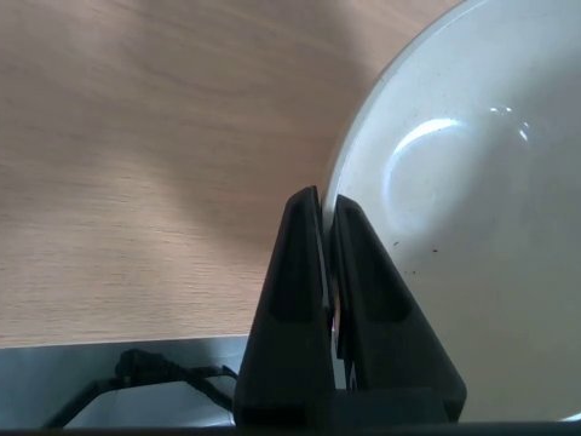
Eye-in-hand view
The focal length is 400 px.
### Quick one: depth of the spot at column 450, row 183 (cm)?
16.7 centimetres

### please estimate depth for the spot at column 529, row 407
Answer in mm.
140 millimetres

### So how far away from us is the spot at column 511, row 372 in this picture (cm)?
15.0 centimetres

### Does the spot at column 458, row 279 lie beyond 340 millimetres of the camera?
No

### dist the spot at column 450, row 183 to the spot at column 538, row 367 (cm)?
8.0 centimetres

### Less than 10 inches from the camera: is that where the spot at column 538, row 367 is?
Yes

